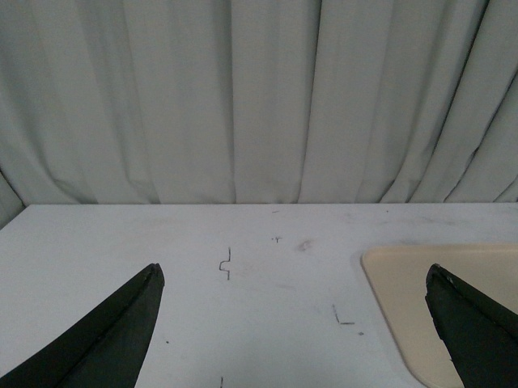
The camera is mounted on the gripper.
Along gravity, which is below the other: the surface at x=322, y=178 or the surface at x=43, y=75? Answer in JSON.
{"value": "surface at x=322, y=178"}
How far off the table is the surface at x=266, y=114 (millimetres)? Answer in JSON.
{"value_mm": 189}
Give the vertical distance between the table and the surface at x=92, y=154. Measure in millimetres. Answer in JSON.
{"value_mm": 121}
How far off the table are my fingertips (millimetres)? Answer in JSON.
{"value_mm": 253}
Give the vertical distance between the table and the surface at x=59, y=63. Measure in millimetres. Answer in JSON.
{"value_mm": 263}
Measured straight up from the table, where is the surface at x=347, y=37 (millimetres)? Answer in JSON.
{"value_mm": 296}
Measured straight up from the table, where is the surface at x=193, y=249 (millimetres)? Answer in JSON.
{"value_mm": 0}
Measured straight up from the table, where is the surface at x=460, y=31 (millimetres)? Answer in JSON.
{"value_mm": 305}
